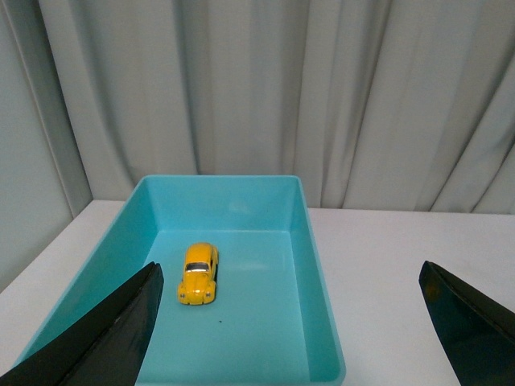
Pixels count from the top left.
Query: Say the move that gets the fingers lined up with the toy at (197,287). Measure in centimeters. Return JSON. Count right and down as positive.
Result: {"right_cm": -7.9, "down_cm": 21.3}
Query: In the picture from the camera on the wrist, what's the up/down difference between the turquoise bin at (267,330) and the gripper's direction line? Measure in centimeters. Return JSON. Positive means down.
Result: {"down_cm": 25.0}
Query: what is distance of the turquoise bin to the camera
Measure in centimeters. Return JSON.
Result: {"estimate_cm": 37.2}
